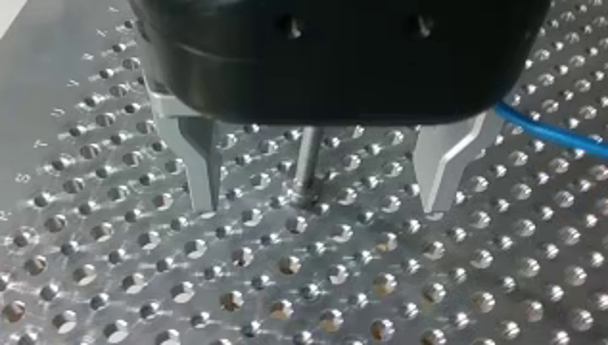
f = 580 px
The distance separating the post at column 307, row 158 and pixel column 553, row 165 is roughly 5.2 inches.
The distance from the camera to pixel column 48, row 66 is 11.6 inches.
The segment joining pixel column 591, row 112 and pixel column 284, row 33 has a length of 11.2 inches.
